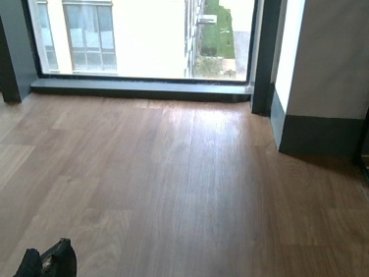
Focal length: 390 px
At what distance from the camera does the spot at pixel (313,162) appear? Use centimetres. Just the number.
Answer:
106.8
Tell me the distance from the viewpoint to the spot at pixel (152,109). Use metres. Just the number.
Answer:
1.375
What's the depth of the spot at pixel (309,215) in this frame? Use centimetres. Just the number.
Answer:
85.7
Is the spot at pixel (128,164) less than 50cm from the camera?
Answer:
nope
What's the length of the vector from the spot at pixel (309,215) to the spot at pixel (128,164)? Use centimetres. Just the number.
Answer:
48.1
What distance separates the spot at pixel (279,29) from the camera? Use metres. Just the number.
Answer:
1.189
